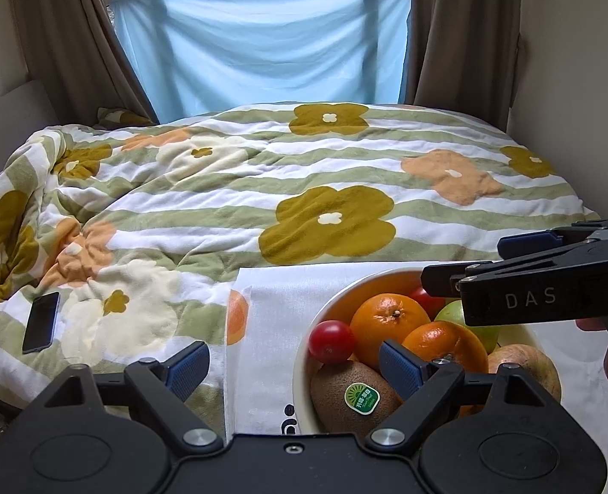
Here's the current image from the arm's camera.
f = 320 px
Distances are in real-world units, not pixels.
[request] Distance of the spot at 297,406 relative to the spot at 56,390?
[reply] I get 0.145 metres.
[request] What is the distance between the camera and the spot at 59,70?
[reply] It's 0.951 metres away.
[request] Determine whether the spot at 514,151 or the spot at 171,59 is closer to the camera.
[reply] The spot at 514,151, by the look of it.
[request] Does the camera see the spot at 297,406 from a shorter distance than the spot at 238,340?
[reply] yes
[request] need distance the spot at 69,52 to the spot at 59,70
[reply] About 0.094 metres.
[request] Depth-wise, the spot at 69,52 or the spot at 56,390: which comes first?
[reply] the spot at 56,390
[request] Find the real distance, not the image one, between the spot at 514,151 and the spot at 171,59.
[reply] 1.463 metres or so.
